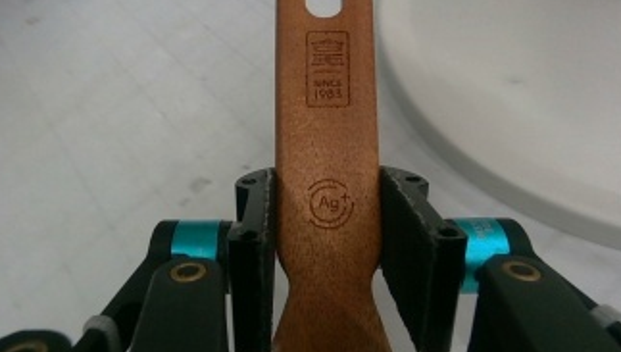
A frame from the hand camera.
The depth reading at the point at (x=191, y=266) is 6.8 centimetres.
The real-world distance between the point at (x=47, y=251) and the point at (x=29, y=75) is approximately 11.9 centimetres.
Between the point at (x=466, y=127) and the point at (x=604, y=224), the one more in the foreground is the point at (x=604, y=224).
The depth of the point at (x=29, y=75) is 23.1 centimetres.
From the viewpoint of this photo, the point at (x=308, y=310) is 8.5 centimetres away.
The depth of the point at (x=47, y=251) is 17.0 centimetres.
